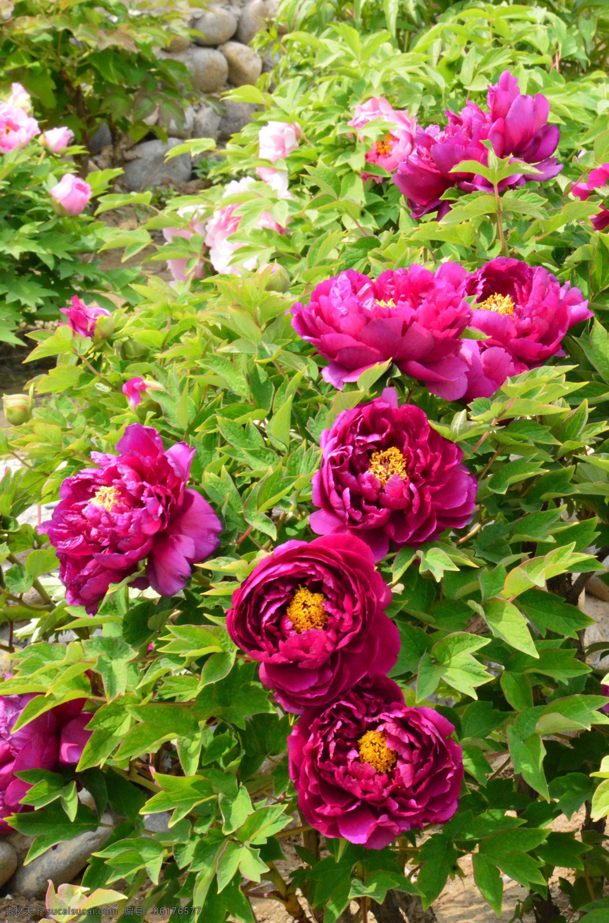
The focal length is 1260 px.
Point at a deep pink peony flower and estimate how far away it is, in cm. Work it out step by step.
Position in the image: (131, 520)
Opposite edges: (63, 583), (194, 453)
Apparent size = √((194 − 63)² + (583 − 453)²) = 185 px
Actual size ≈ 15.2 cm
Depth = focal length × actual size ÷ apparent size = 1260 × 15.2 ÷ 185 = 103.5 cm
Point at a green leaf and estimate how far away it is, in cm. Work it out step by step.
Position in the image: (529, 760)
Opposite edges: (513, 725), (547, 800)
Apparent size = √((547 − 513)² + (800 − 725)²) = 82 px
Actual size ≈ 6.8 cm
Depth = focal length × actual size ÷ apparent size = 1260 × 6.8 ÷ 82 = 104.5 cm
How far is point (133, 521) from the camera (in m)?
1.020
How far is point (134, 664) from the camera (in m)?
1.092
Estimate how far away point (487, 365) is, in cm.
110.7
